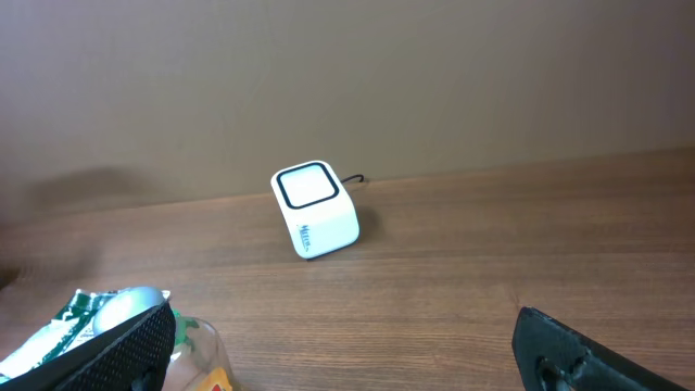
1. From the jaws, how far left or right is the white scanner located at 315,209?
(A) 4 centimeters to the left (B) 4 centimeters to the right
A
2. Along the approach direction, how far is the white scanner located at 315,209 past the fingertips?
(A) 111 centimeters (B) 74 centimeters (C) 49 centimeters (D) 33 centimeters
D
